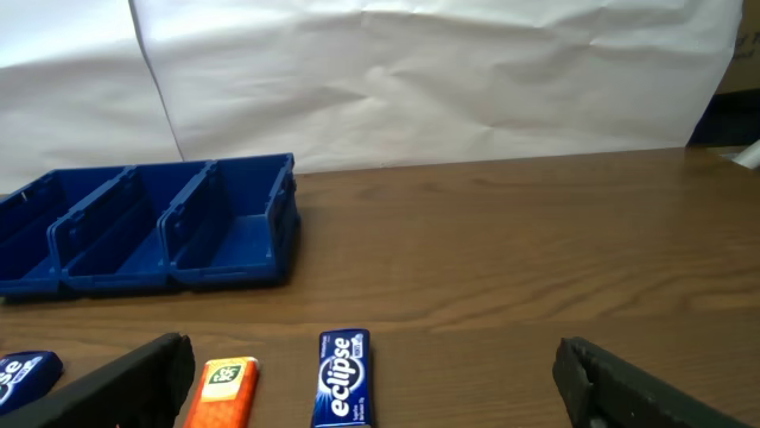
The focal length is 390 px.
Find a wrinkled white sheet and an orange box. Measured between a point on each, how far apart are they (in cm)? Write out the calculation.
Wrinkled white sheet: pixel (360, 83), depth ≈ 55.2 cm
Orange box: pixel (220, 410), depth ≈ 25.4 cm
Gap across the image ≈ 32.7 cm
Depth gap = 55.2 − 25.4 = 29.8 cm
Total distance = √(gap across the image² + depth gap²) = √(32.7² + 29.8²) = 44.2 cm
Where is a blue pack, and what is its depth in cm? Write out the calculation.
Position in the image: (344, 400)
Edges: (318, 378), (369, 377)
Apparent span = √((369 − 318)² + (378 − 377)²) = 51 px
Actual span ≈ 3.4 cm
Distance from the camera = focal length × actual span ÷ apparent span = 390 × 3.4 ÷ 51 = 26.0 cm
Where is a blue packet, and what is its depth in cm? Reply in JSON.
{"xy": [32, 367], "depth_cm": 28.4}
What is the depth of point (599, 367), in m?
0.082
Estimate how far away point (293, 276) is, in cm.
39.9
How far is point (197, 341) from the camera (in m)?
0.329
